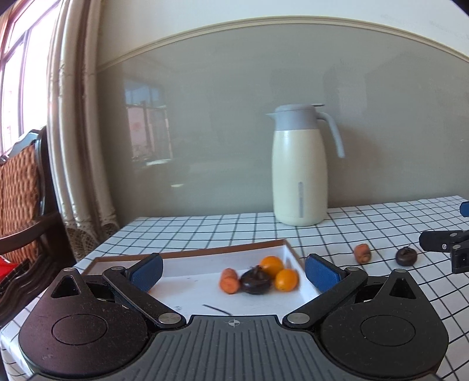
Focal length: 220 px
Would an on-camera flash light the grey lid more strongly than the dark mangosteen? no
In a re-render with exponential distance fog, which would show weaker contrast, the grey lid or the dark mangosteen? the grey lid
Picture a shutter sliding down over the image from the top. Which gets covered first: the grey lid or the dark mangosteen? the grey lid
